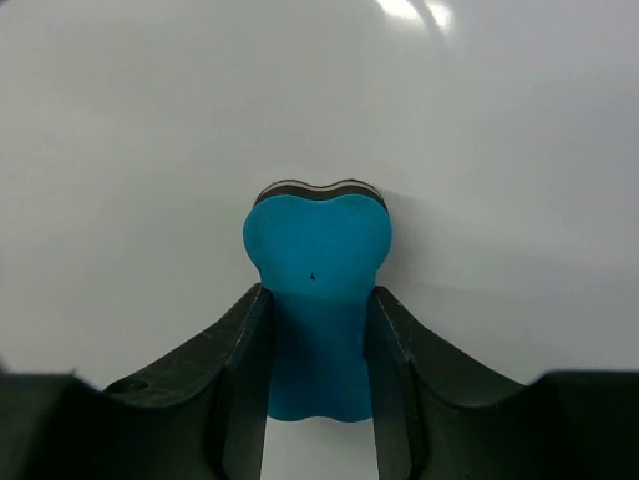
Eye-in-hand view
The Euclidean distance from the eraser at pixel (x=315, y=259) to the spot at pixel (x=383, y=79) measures 5.5 centimeters.
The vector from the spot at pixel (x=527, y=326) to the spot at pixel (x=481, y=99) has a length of 7.5 centimeters.
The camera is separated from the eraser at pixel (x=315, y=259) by 13.1 centimeters.
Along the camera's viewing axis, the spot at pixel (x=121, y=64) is 14.4 centimeters out.
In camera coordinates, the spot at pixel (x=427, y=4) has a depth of 13.1 centimeters.
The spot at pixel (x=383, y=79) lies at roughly 13.8 centimeters from the camera.
